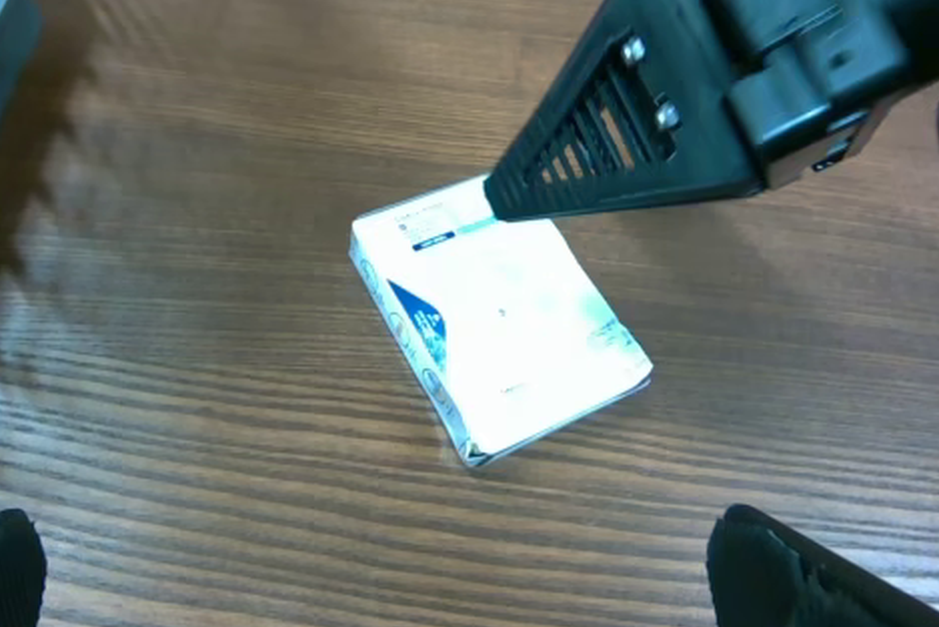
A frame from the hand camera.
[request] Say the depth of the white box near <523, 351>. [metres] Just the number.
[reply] 0.246
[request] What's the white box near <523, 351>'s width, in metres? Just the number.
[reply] 0.081
